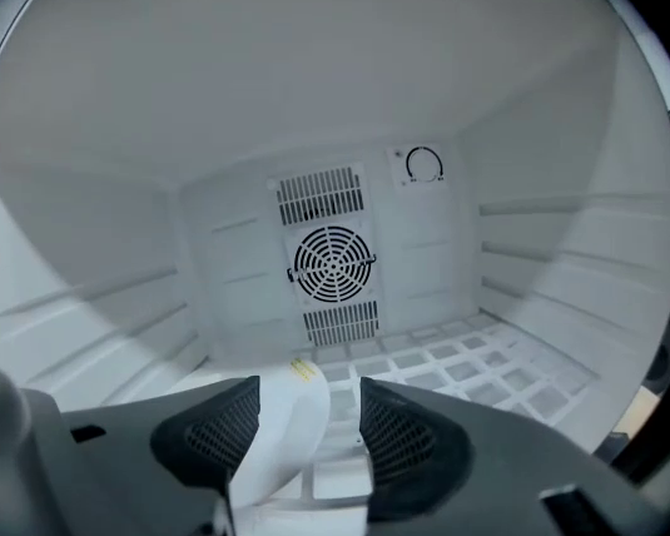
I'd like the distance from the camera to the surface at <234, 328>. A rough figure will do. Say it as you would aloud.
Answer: twenty-one centimetres
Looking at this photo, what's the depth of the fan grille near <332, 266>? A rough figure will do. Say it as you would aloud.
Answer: twenty centimetres
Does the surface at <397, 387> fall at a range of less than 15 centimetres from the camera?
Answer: yes
